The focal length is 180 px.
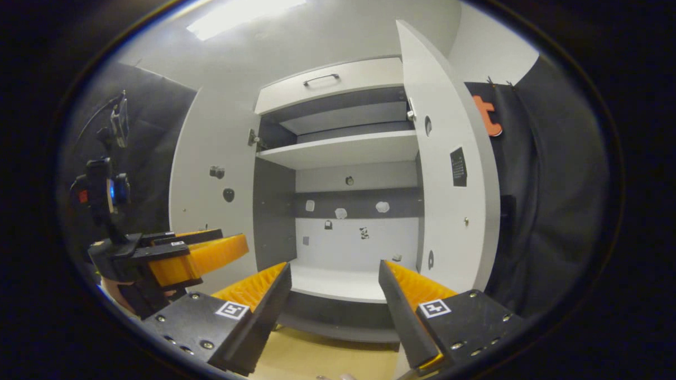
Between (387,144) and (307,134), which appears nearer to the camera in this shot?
(387,144)

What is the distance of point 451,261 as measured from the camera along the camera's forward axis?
0.509ft

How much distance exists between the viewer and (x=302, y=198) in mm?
747

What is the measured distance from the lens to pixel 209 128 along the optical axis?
32.4 cm

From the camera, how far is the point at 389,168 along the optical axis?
2.101 feet

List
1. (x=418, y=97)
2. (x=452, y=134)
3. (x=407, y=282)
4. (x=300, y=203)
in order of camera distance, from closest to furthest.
(x=407, y=282) → (x=452, y=134) → (x=418, y=97) → (x=300, y=203)

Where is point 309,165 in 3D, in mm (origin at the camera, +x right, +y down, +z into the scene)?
(-109, -107, 671)

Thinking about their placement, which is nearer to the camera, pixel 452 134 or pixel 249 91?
pixel 452 134

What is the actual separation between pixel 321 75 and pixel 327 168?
412 millimetres

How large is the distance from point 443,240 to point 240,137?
0.539 meters

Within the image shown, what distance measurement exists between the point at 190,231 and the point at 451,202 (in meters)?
0.452

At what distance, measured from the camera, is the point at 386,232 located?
62.8 centimetres

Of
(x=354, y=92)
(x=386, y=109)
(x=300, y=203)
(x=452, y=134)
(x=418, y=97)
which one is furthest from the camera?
(x=300, y=203)

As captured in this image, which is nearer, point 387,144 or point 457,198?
point 457,198

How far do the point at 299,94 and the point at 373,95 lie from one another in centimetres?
21.9

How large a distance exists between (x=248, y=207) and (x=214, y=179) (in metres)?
0.149

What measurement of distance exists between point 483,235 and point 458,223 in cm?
5.9

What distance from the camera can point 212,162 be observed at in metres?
0.343

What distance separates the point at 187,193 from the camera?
272 mm

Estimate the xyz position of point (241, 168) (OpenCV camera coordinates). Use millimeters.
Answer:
(-268, -69, 443)

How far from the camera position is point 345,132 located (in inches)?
27.40

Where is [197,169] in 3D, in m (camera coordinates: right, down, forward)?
(-0.307, -0.050, 0.299)

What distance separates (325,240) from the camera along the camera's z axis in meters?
0.697
